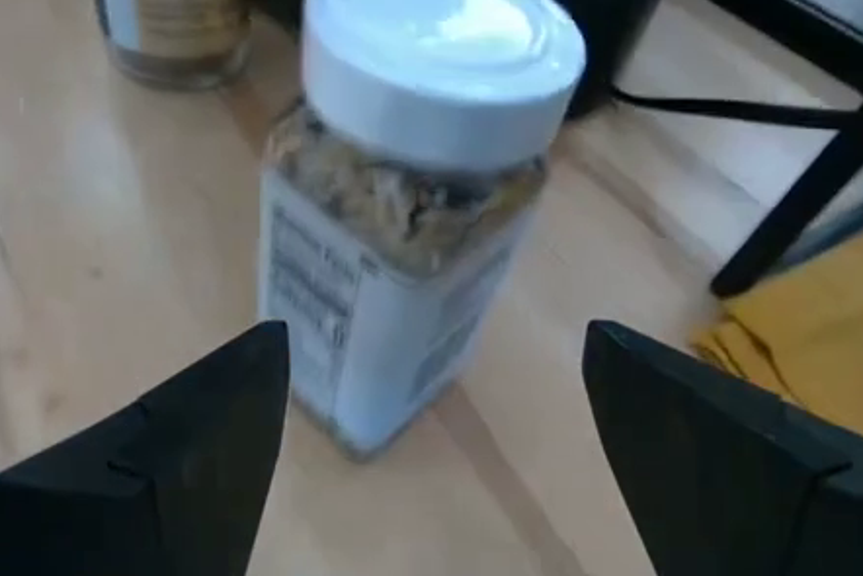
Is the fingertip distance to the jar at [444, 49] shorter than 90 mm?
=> Yes.
